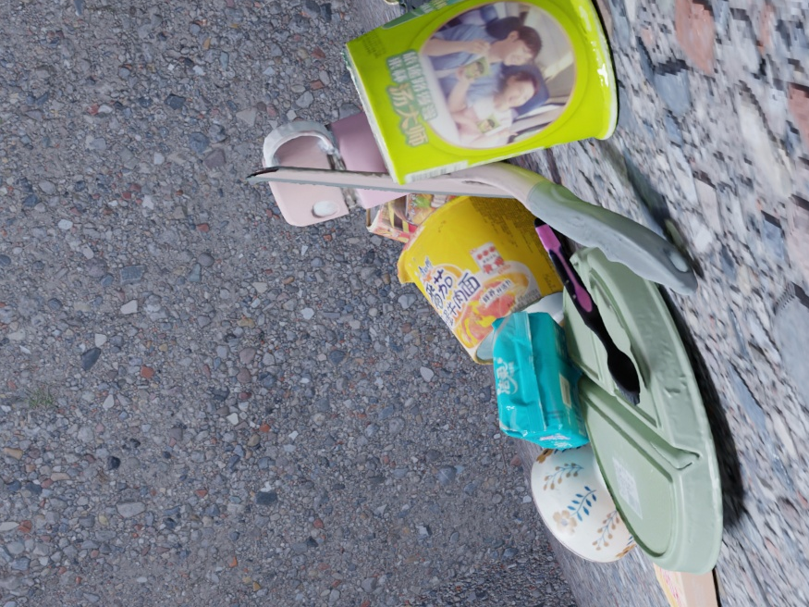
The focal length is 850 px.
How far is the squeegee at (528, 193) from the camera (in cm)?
49.4
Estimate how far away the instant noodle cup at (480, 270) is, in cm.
73.1
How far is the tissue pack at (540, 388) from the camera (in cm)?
67.4
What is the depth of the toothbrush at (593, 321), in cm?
53.2
